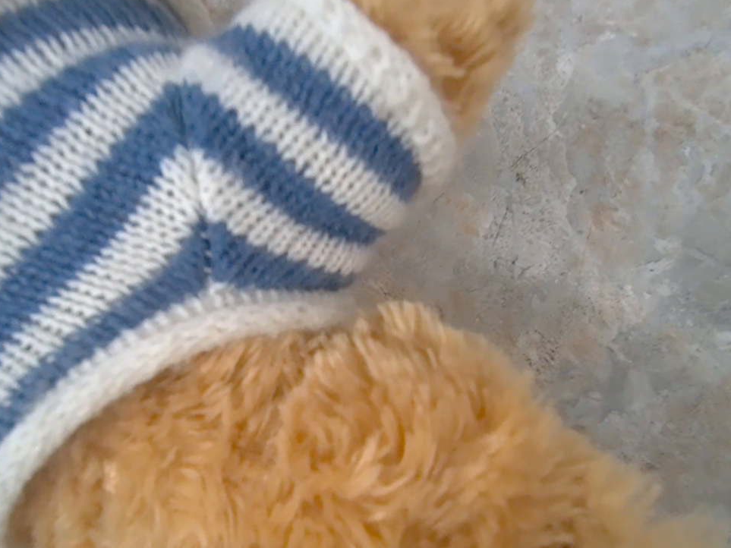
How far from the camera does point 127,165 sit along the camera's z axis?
0.081 metres

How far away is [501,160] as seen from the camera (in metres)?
0.229

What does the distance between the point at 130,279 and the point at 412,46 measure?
58mm

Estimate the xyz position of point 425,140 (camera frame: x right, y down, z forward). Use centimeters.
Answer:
(0.9, -2.0, 9.2)

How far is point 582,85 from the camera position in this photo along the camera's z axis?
0.239 metres

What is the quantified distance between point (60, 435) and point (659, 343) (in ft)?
0.659

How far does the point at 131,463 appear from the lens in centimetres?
7.4

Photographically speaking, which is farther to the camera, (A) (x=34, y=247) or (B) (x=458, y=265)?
(B) (x=458, y=265)

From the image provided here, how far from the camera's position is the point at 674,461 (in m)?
0.184

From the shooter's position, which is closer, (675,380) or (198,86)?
(198,86)

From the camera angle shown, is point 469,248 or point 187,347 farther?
point 469,248

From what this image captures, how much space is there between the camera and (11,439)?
0.072 metres

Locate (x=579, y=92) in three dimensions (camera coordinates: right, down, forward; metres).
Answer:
(0.086, -0.066, 0.238)

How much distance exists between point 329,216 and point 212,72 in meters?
0.028

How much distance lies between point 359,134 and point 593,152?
0.556ft

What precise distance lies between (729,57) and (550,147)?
77 mm

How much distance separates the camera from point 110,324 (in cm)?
7.7

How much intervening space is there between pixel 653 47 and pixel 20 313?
0.255 meters

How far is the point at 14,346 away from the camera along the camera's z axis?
75 millimetres

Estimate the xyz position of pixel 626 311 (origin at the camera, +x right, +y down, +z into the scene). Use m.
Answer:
(0.097, 0.016, 0.204)

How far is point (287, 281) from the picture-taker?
89 millimetres
